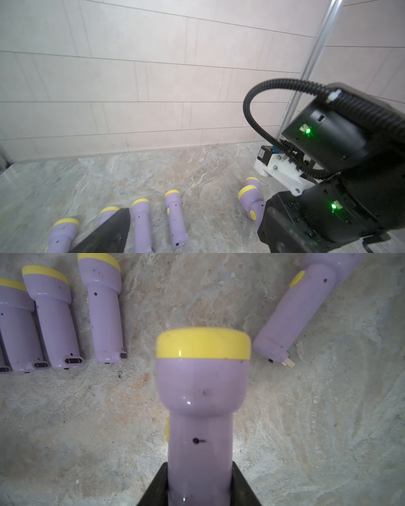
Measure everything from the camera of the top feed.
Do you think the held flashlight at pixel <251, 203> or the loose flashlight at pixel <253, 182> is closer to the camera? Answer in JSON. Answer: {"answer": "held flashlight"}
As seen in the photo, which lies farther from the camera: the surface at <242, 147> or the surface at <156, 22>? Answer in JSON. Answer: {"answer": "surface at <242, 147>"}
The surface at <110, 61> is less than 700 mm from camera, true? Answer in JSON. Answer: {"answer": true}
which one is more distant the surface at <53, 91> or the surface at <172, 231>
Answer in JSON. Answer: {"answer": "surface at <53, 91>"}
